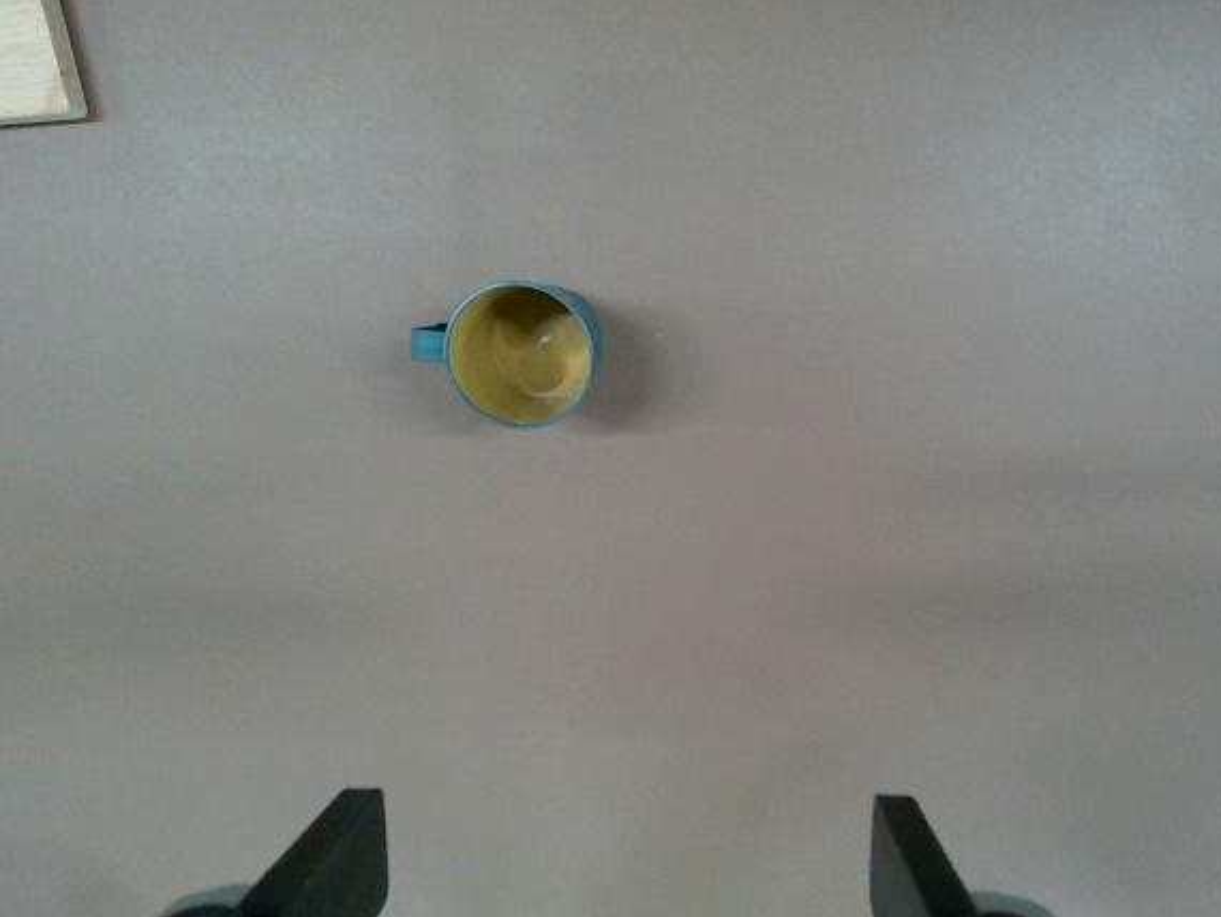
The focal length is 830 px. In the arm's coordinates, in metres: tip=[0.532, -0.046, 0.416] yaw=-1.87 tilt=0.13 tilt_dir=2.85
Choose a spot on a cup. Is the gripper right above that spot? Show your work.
Cup: at (517, 346)
Where the gripper would land: (667, 449)
Error right in the image ≈ -0.098 m
Error up in the image ≈ 0.070 m
Image right, in the arm's axes = (cos(yaw), sin(yaw)) = (cos(-1.87), sin(-1.87)) = (-0.295, -0.956)
Image up, in the arm's axes = (-sin(yaw), cos(yaw)) = (0.956, -0.295)
Move = error right * image right + error up * image up = -0.098 * (-0.295, -0.956) + 0.070 * (0.956, -0.295) = (0.096, 0.073) m
Target = tip + move = (0.532, -0.046) + (0.096, 0.073) = (0.628, 0.027) m
Length of the move = sqrt(0.096^2 + 0.073^2) = 0.121 m
Lined up (within 0.02 m)? 0.121 >= 0.02, so no
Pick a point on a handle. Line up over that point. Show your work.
Handle: at (425, 337)
Where the gripper would land: (667, 449)
Error right in the image ≈ -0.134 m
Error up in the image ≈ 0.080 m
Image right, in the arm's axes = (cos(yaw), sin(yaw)) = (cos(-1.87), sin(-1.87)) = (-0.295, -0.956)
Image up, in the arm's axes = (-sin(yaw), cos(yaw)) = (0.956, -0.295)
Move = error right * image right + error up * image up = -0.134 * (-0.295, -0.956) + 0.080 * (0.956, -0.295) = (0.116, 0.105) m
Target = tip + move = (0.532, -0.046) + (0.116, 0.105) = (0.648, 0.059) m
Length of the move = sqrt(0.116^2 + 0.105^2) = 0.156 m
Already lined up (within 0.02 m)? 0.156 >= 0.02, so no
